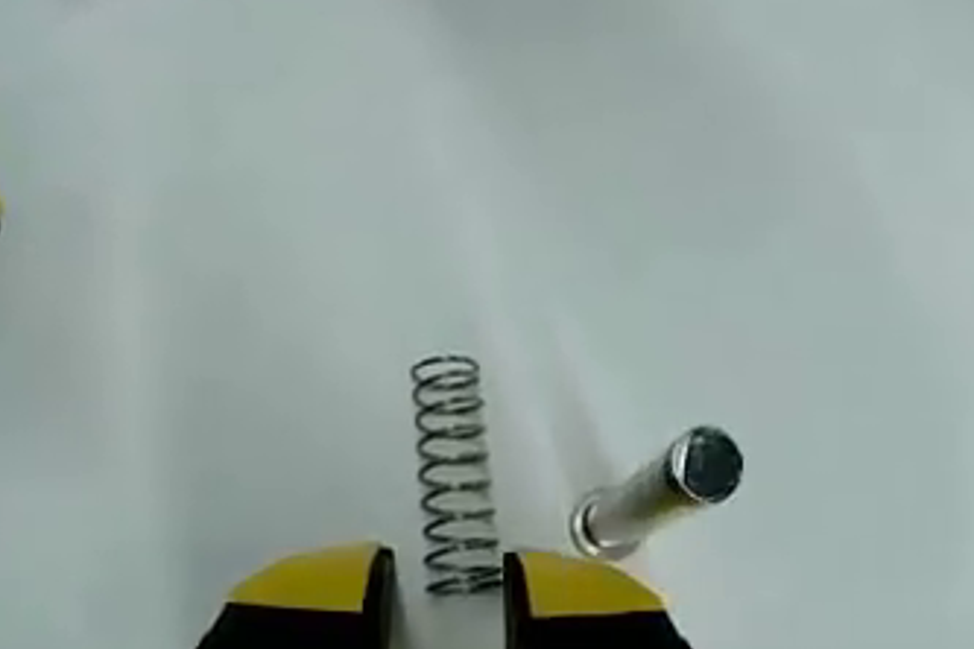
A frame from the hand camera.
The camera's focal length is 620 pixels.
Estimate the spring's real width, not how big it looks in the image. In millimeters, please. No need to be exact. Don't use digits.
sixteen millimetres
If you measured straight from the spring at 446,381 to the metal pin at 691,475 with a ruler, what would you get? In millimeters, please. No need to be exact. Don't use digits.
seventy-seven millimetres
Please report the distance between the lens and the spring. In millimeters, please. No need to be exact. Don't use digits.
one hundred forty-eight millimetres
